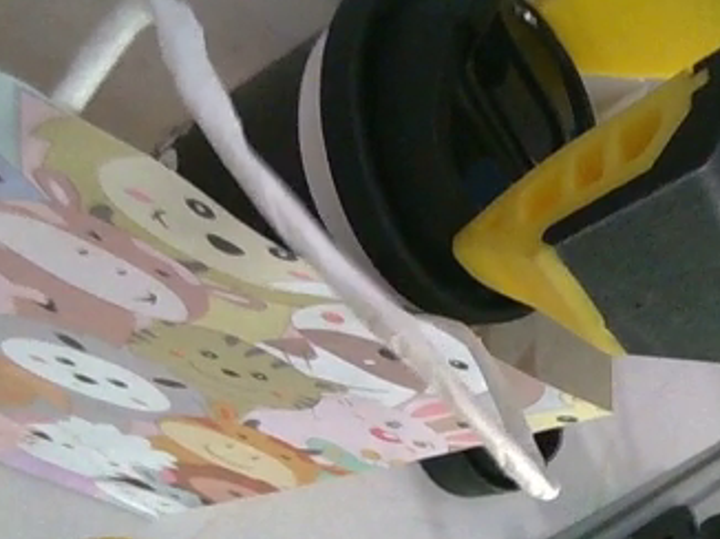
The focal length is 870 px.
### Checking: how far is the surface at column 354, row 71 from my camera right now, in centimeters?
Looks like 18 cm.

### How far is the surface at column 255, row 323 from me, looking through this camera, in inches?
The depth is 8 in.

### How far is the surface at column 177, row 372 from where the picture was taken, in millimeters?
247 mm.

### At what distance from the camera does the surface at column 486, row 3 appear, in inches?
Depth: 7 in.

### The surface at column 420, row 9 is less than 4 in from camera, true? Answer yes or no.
No

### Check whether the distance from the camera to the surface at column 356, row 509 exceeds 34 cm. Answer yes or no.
Yes

